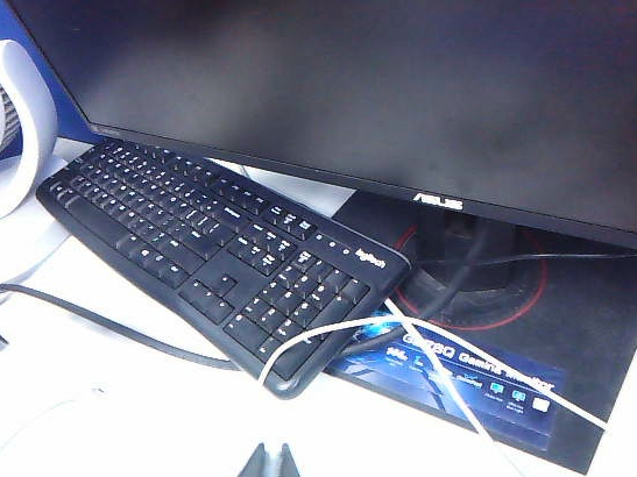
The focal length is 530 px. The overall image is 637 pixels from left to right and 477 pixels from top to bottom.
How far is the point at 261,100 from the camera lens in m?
0.312

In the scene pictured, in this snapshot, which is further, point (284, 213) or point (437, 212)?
point (284, 213)

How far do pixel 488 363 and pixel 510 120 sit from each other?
8.05 inches

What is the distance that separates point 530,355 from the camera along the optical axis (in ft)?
1.257

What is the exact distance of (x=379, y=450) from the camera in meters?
0.368

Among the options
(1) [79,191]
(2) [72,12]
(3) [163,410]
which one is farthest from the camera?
(1) [79,191]

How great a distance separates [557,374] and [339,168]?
211 millimetres

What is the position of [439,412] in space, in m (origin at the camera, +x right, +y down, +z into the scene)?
(0.085, 0.122, 0.371)

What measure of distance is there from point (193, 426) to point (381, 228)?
227mm

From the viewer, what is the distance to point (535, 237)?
44.3 centimetres

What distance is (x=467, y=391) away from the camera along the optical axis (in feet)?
1.231

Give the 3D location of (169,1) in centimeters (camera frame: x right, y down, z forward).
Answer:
(-7.8, -12.4, 27.9)

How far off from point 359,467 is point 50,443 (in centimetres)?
24.6

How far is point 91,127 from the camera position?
446mm

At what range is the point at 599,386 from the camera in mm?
360

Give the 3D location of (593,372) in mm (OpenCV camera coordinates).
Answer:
(190, 93, 368)

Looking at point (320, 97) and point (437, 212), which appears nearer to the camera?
point (320, 97)

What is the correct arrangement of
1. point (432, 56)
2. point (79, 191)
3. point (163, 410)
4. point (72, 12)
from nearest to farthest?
1. point (432, 56)
2. point (72, 12)
3. point (163, 410)
4. point (79, 191)

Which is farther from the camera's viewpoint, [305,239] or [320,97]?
[305,239]

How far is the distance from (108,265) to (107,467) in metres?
0.188

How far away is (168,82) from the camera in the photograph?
0.338 meters

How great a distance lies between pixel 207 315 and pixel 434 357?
0.182 metres

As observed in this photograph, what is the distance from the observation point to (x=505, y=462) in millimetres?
348
